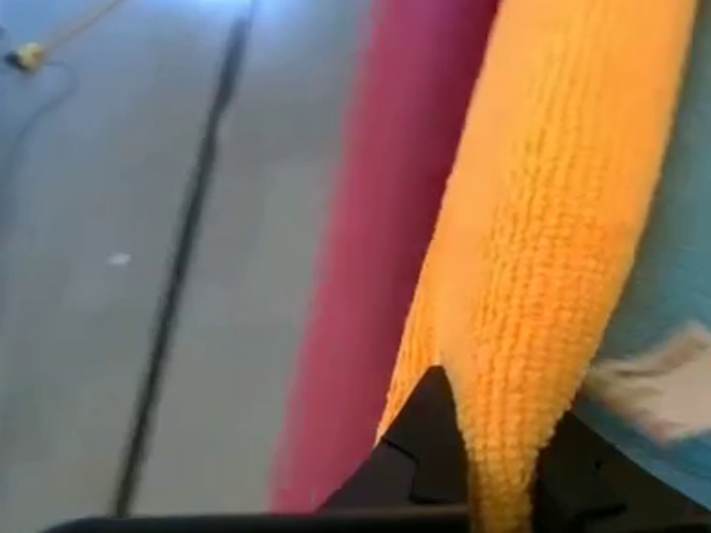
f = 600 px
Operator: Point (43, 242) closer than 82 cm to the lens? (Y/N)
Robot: N
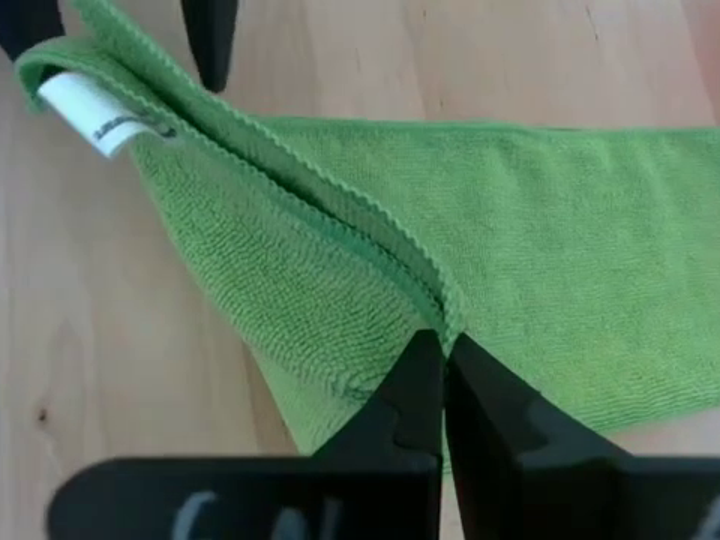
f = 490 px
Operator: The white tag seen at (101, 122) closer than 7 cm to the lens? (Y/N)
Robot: N
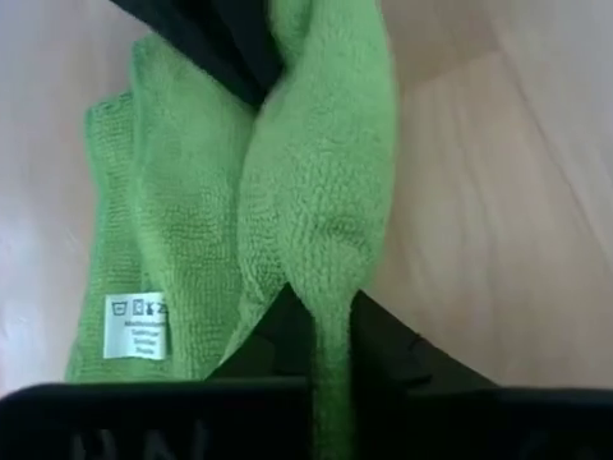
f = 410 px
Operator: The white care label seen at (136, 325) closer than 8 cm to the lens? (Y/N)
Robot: N
